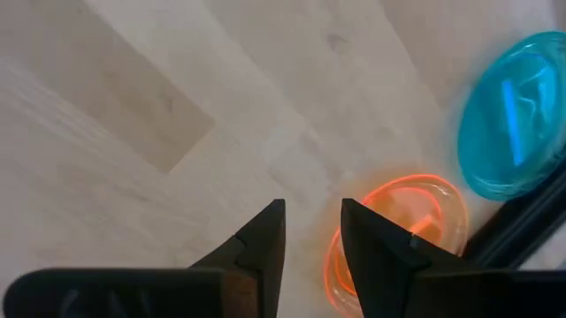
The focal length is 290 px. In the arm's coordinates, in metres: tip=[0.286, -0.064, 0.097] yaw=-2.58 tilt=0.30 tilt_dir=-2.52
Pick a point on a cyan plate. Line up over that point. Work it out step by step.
Cyan plate: pixel (518, 115)
Going straight down, the gripper lands at: (256, 139)
Offset right in the image ≈ 0.255 m
Offset up in the image ≈ 0.004 m
Image right, in the arm's axes = (cos(yaw), sin(yaw)) = (cos(-2.58), sin(-2.58)) = (-0.846, -0.533)
Image up, in the arm's axes = (-sin(yaw), cos(yaw)) = (0.533, -0.846)
Move = offset right * image right + offset up * image up = 0.255 * (-0.846, -0.533) + 0.004 * (0.533, -0.846) = (-0.214, -0.139) m
Goal = tip + move = (0.286, -0.064) + (-0.214, -0.139) = (0.072, -0.203) m
Length of the move = sqrt((-0.214)^2 + (-0.139)^2) = 0.255 m
Lined up already (within 0.02 m)? 0.255 >= 0.02, so no
